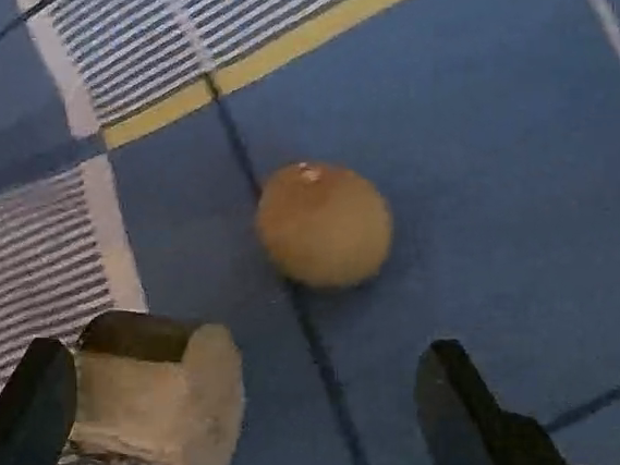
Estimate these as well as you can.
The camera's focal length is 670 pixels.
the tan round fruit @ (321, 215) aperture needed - 0.03 metres.
